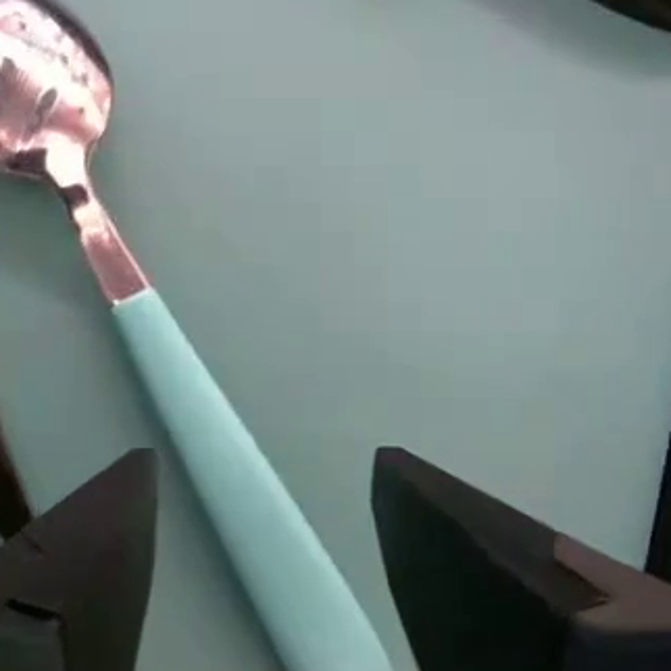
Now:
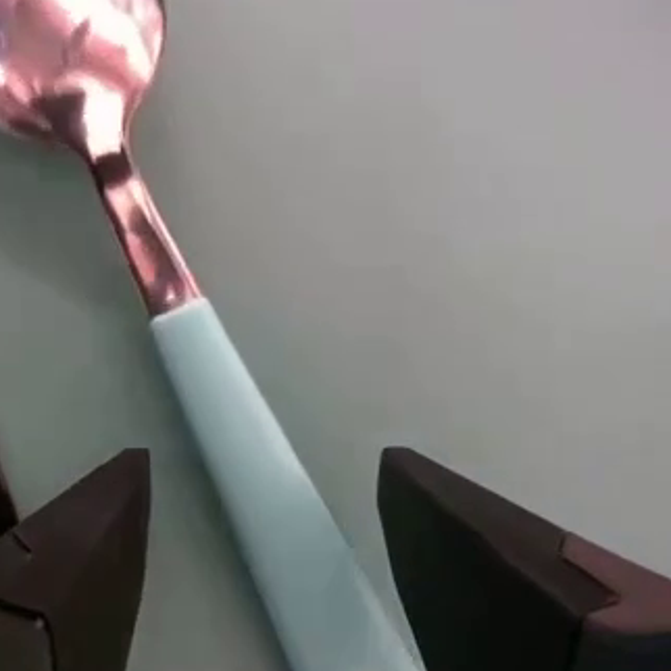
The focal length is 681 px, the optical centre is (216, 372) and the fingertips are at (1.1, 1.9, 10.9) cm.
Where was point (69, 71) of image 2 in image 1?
[42, 130]
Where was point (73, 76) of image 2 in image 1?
[45, 133]
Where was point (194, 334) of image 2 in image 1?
[148, 319]
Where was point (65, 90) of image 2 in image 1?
[40, 145]
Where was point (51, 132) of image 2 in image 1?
[29, 172]
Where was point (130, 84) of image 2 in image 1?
[88, 137]
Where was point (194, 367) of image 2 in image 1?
[149, 342]
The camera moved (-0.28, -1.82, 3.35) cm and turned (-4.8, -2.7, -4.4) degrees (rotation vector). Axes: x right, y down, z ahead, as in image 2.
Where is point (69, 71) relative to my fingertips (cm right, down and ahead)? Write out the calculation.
In image 1: (42, 130)
Lens distortion: small
With the camera's turn undone = (42, 130) rotated by (4.8, 2.7, 4.4) degrees = (92, 55)
Parallax in x = 92 − 69 = 23 px
Pixels from centre = 92 − 216 = -124 px
Depth = (focal length × move right − pixels from centre × move ahead) ÷ parallax = (681 × (-0.28) − (-124) × 3.35) ÷ 23 = (-190.68 − (-415.4)) ÷ 23 = 224.72 ÷ 23 = 9.8 cm
Right of the camera = (x − centre x) × depth ÷ focal length = (69 − 216) × 9.8 ÷ 681 = -2.1 cm
Down from the camera = (y − centre y) × depth ÷ focal length = (71 − 372) × 9.8 ÷ 681 = -4.3 cm
Offset = (right, down, depth) − fingertips = (-2.1, -4.3, 9.8) − (1.1, 1.9, 10.9) = (-3.2, -6.2, -1.1) cm
Is that point where the fingertips would close? no
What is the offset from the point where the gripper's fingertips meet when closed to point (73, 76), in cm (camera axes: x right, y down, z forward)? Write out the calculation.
In image 1: (45, 133)
Lens distortion: small
With the camera's turn undone = (45, 133) rotated by (4.8, 2.7, 4.4) degrees = (95, 58)
Parallax in x = 95 − 73 = 22 px
Pixels from centre = 95 − 216 = -121 px
Depth = (focal length × move right − pixels from centre × move ahead) ÷ parallax = (681 × (-0.28) − (-121) × 3.35) ÷ 22 = (-190.68 − (-405.35)) ÷ 22 = 214.67 ÷ 22 = 9.8 cm
Right of the camera = (x − centre x) × depth ÷ focal length = (73 − 216) × 9.8 ÷ 681 = -2.1 cm
Down from the camera = (y − centre y) × depth ÷ focal length = (76 − 372) × 9.8 ÷ 681 = -4.3 cm
Offset = (right, down, depth) − fingertips = (-2.1, -4.3, 9.8) − (1.1, 1.9, 10.9) = (-3.2, -6.2, -1.1) cm
Is that point where the fingertips would close? no
